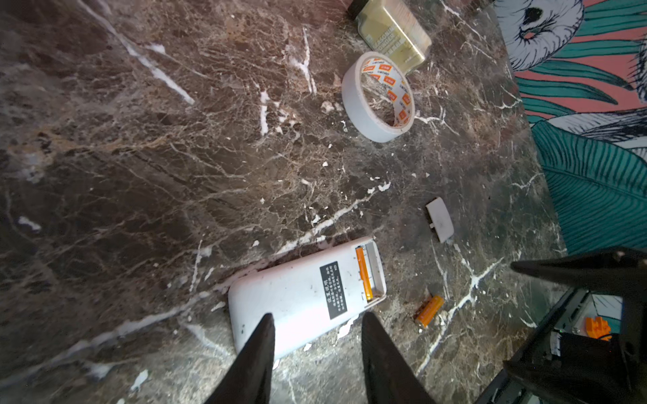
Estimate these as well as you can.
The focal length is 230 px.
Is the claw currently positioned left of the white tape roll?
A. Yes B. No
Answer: A.
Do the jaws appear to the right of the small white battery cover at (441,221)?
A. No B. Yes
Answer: A.
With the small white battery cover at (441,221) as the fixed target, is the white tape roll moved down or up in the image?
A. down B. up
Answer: A.
